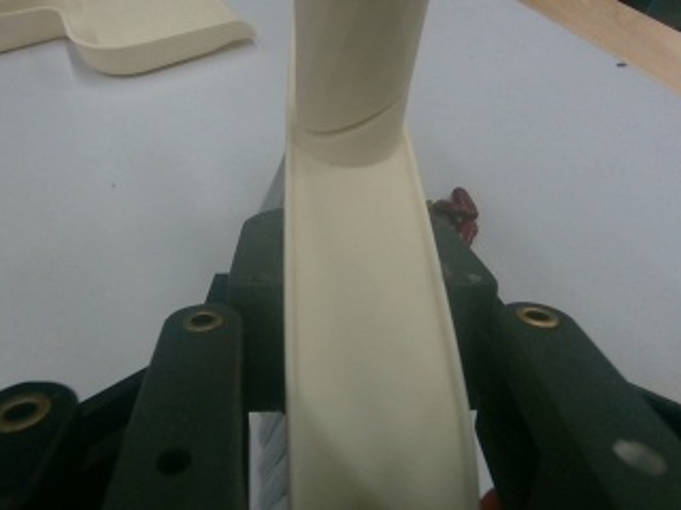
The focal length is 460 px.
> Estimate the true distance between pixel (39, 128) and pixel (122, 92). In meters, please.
0.048 m
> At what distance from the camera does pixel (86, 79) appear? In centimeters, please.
26.1 cm
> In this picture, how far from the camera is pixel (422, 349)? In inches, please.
2.8 in
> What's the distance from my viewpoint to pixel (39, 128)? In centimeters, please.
23.3 cm
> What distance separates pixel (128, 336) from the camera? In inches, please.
6.4 in
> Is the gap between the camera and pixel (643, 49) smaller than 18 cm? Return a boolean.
false
